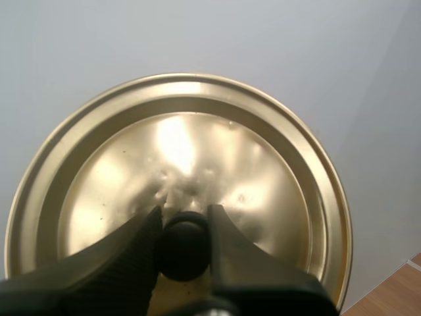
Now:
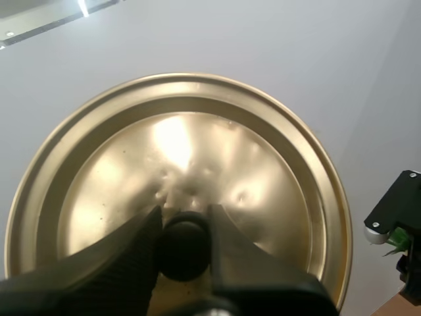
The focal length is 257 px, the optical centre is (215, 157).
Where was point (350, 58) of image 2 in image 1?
[357, 35]
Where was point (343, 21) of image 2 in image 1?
out of view
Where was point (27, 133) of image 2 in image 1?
[2, 108]
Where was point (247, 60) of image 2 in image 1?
[247, 34]
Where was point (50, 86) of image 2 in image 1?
[27, 56]
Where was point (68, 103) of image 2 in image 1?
[49, 76]
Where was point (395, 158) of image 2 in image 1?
[397, 144]
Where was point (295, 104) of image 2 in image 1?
[298, 83]
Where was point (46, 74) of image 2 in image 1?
[21, 41]
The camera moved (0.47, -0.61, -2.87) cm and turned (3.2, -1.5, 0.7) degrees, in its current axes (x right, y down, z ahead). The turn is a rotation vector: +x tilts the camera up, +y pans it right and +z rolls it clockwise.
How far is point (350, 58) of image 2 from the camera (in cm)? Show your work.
Same point in image 1: (357, 35)
Lens distortion: small
Without the rotation = (357, 35) rotated by (-3.2, 1.5, -0.7) degrees = (361, 49)
Shift in x = 361 - 350 = 11 px
Pixels from centre = 361 - 215 = 146 px
Depth = (focal length · move right - pixels from centre · move ahead) / shift = (257 · 0.47 - 146 · (-2.87)) / 11 = (120.79 - (-419.02)) / 11 = 539.81 / 11 = 49.1 cm
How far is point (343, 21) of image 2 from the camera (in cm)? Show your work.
Same point in image 1: out of view, so can't triangulate
Depth ≈ 48.2 cm
